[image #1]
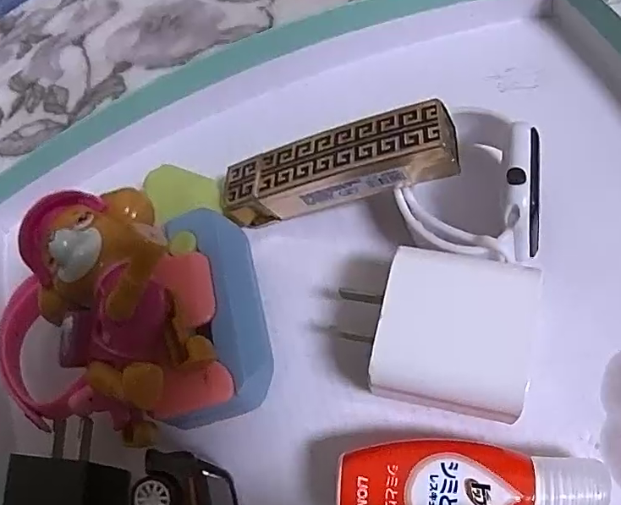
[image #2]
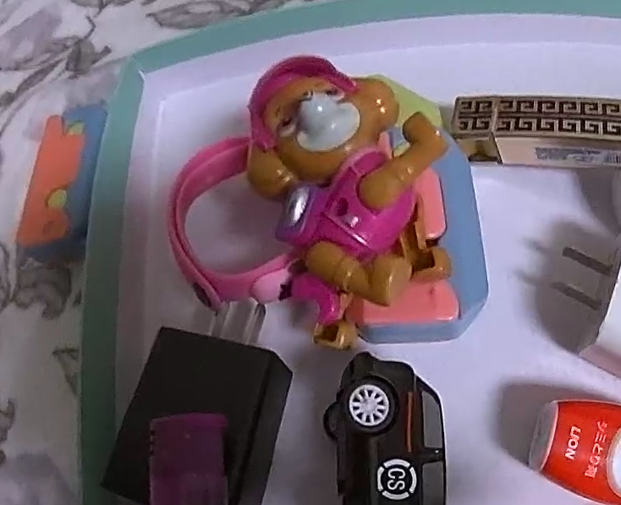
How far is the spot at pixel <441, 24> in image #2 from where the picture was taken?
about 7.9 in
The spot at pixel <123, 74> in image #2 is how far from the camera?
about 7.8 in
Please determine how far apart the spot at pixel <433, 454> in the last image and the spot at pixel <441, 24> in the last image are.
about 6.7 in
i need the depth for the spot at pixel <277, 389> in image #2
about 5.6 in
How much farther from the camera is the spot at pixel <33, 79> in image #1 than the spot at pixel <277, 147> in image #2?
5.7 in
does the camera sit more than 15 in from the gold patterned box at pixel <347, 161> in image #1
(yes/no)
no
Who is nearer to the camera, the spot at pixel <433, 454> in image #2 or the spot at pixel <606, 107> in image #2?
the spot at pixel <433, 454> in image #2
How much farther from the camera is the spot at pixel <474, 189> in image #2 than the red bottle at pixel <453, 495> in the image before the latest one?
1.8 in
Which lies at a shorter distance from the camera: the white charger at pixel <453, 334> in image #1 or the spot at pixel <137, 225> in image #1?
the white charger at pixel <453, 334> in image #1
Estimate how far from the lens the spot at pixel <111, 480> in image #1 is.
about 5.8 in
